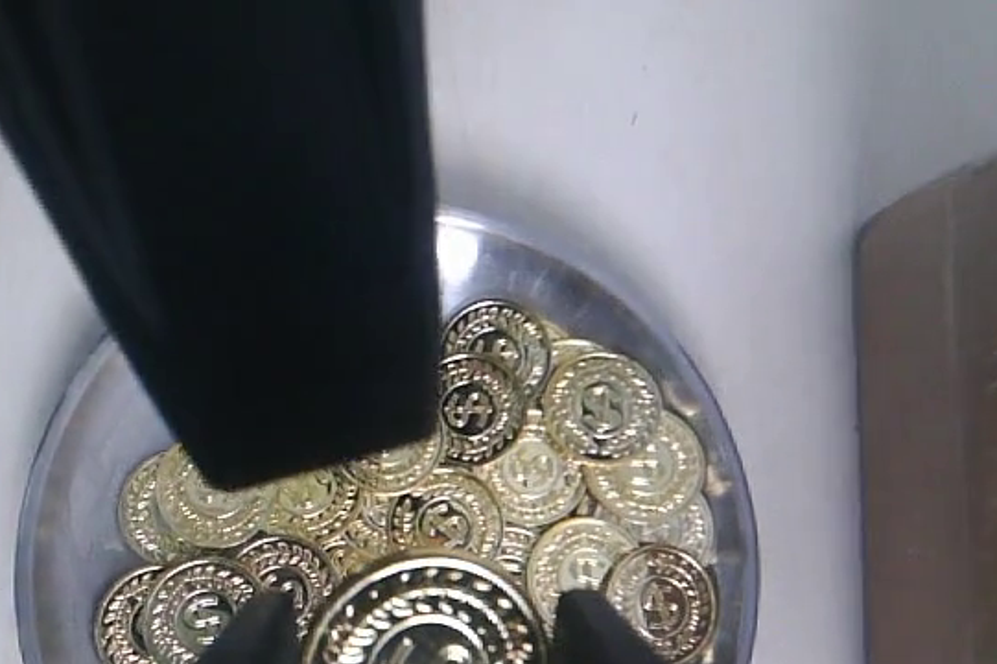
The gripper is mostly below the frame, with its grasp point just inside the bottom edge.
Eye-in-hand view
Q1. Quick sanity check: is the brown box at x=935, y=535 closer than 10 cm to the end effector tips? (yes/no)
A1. No

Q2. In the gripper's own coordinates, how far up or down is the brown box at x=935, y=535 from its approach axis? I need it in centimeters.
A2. Go 4.0 cm down.

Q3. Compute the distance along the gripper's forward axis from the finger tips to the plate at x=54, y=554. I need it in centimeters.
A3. Looks like 11.9 cm.

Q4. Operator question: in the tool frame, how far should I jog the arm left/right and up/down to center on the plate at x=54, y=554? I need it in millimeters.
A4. You'd move 98 mm to the left and 51 mm down.

